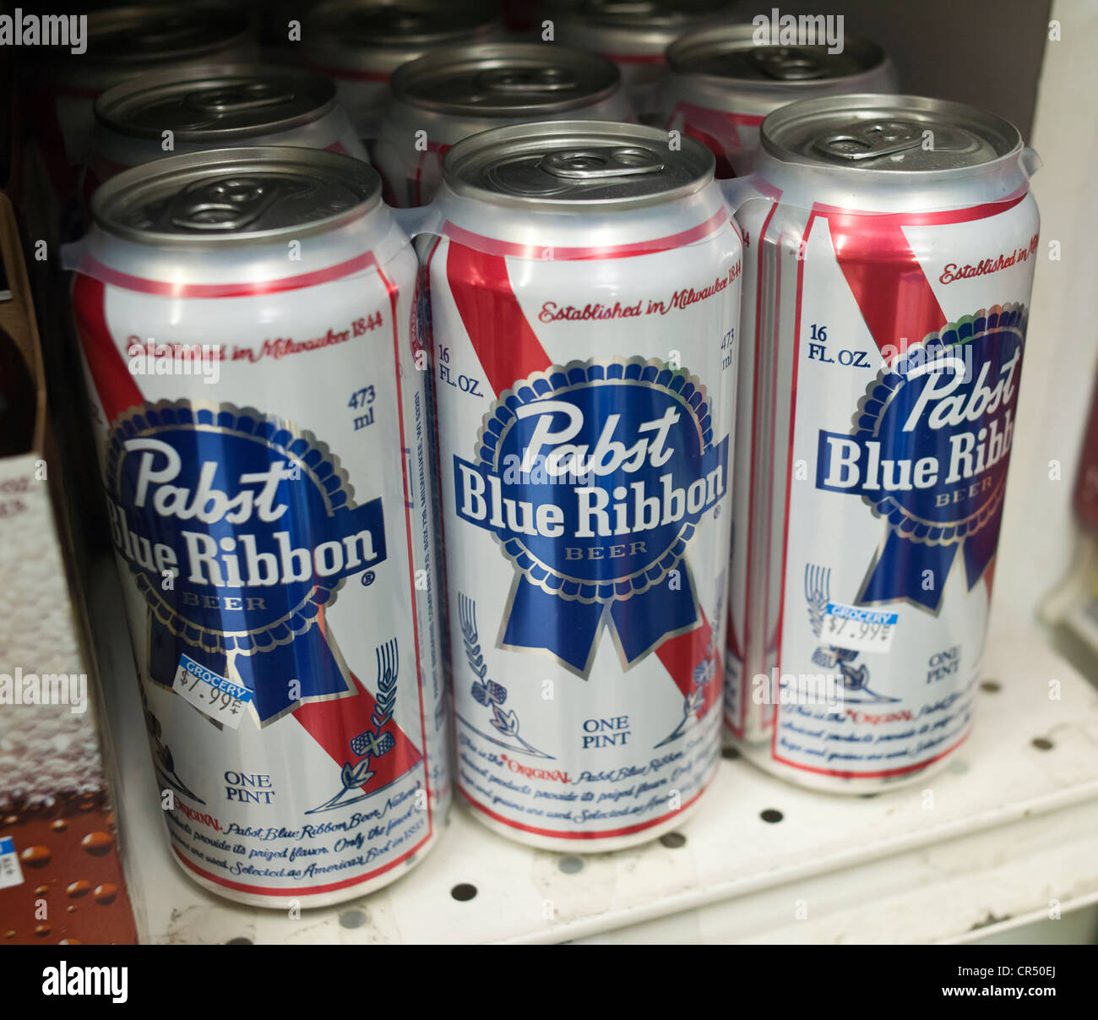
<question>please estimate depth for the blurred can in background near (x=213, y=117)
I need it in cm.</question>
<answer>The blurred can in background near (x=213, y=117) sits about 41.5cm away.</answer>
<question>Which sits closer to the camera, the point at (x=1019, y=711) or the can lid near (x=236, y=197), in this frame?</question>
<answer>The can lid near (x=236, y=197) is the nearer one.</answer>
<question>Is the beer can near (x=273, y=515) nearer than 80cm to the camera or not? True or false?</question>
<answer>True</answer>
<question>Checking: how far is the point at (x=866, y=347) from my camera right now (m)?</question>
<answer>Approximately 0.386m.</answer>
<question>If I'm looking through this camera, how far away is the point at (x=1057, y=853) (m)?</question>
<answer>It's 0.455m away.</answer>
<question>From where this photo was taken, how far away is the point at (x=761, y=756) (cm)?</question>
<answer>Maybe 45.2cm.</answer>
